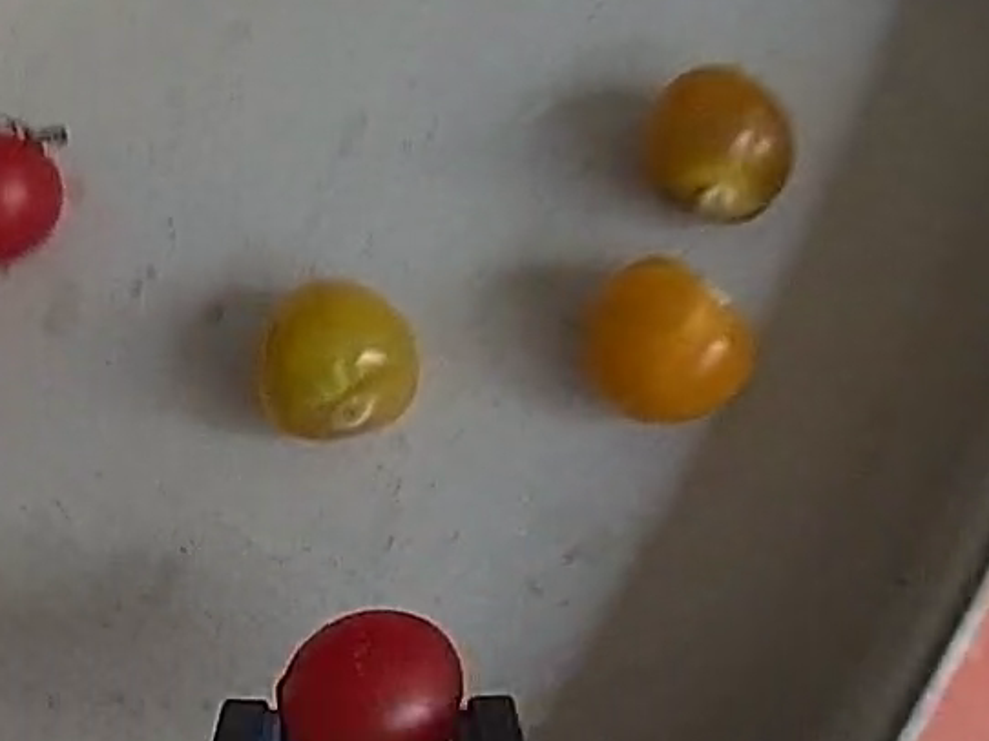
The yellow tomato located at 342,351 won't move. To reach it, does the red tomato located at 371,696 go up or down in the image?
up
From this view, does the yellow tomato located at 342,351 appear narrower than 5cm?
yes
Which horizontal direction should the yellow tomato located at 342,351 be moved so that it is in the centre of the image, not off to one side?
right
